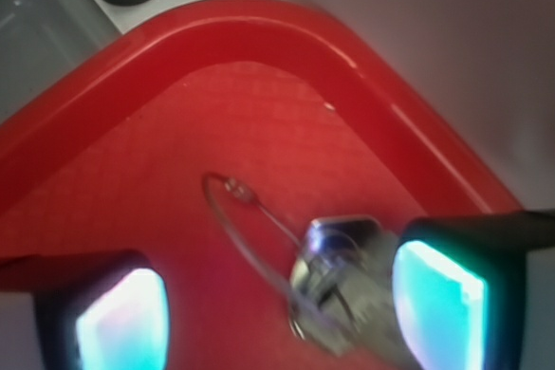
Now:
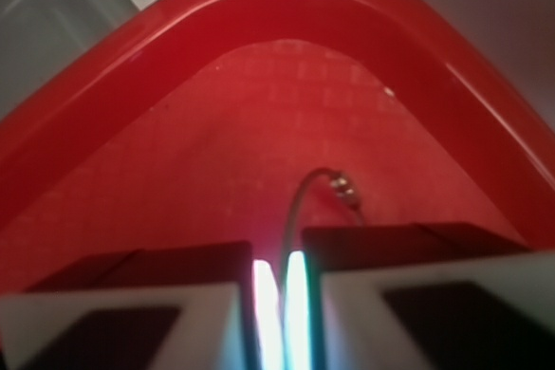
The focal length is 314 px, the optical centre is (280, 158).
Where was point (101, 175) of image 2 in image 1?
[82, 174]
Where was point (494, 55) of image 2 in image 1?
[411, 77]
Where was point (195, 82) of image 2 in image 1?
[166, 96]
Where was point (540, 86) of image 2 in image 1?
[447, 102]
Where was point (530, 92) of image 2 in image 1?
[441, 107]
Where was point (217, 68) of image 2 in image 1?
[185, 85]
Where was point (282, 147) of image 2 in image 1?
[238, 152]
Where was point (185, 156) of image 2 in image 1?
[155, 158]
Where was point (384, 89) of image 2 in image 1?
[325, 104]
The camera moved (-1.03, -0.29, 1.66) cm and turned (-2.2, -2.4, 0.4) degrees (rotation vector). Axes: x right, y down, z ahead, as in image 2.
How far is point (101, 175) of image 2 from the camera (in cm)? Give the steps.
Same point in image 1: (82, 174)
Lens distortion: too large to triangulate
Depth ≈ 8.7 cm
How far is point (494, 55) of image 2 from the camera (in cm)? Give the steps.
Same point in image 1: (411, 77)
Lens distortion: too large to triangulate
Depth ≈ 7.6 cm
